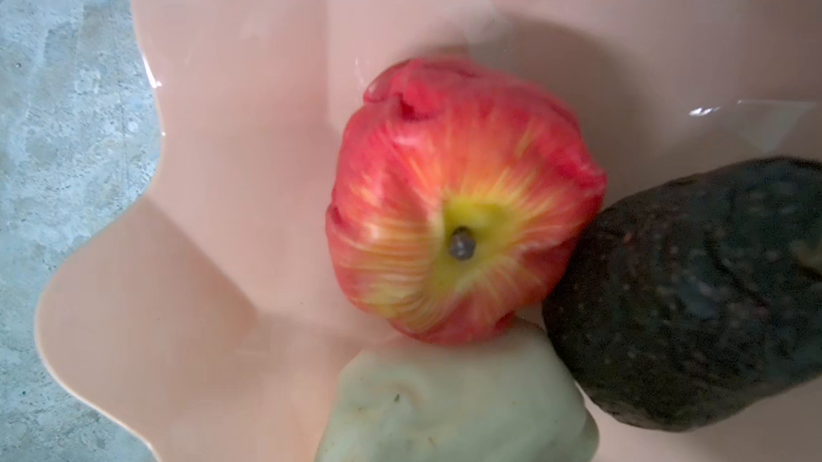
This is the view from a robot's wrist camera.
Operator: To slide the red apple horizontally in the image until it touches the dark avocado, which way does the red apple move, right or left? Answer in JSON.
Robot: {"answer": "right"}
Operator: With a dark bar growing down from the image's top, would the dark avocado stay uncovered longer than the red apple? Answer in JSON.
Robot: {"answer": "yes"}
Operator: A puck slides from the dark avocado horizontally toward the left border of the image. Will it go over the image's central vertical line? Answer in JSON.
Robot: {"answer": "yes"}
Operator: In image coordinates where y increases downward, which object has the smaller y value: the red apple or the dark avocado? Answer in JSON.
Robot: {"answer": "the red apple"}
